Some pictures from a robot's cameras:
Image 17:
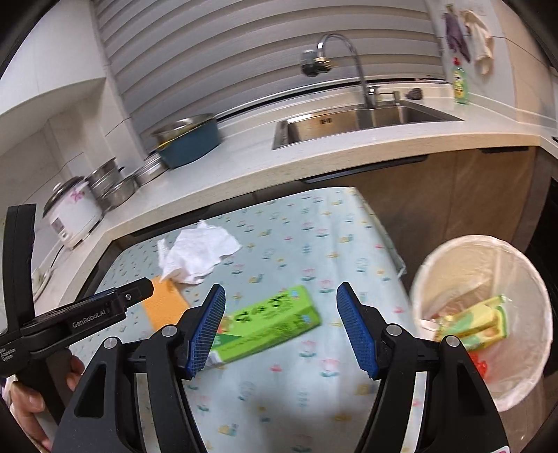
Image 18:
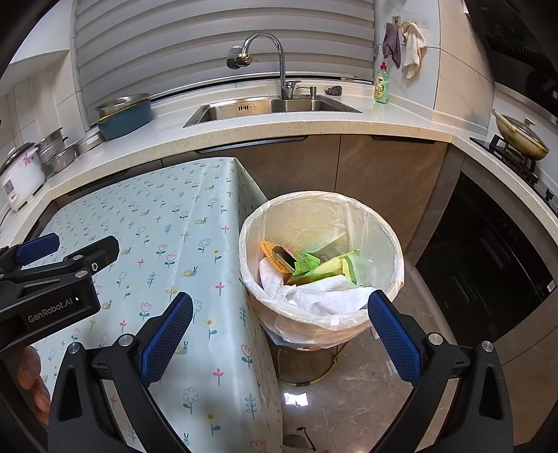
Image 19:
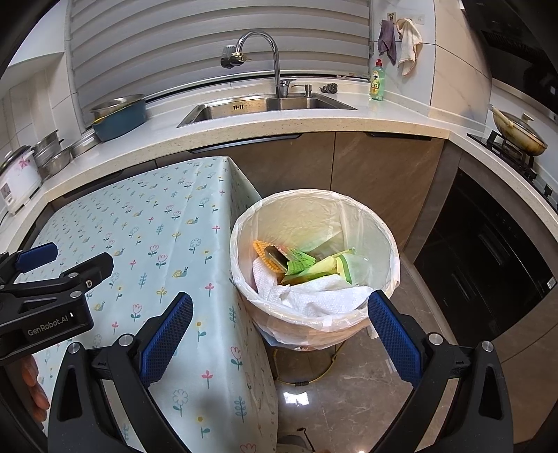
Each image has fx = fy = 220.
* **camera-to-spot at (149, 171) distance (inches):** 19
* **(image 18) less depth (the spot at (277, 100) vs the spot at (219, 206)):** spot at (219, 206)
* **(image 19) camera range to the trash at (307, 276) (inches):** 14
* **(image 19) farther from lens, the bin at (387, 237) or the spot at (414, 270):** spot at (414, 270)
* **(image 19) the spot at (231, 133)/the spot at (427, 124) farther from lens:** spot at (427, 124)
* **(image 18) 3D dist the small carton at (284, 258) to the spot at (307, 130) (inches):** 14
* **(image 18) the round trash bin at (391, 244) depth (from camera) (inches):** 12
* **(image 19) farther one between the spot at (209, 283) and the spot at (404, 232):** spot at (404, 232)
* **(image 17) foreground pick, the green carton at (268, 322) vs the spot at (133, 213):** green carton at (268, 322)
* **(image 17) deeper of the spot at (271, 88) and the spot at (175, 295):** spot at (271, 88)
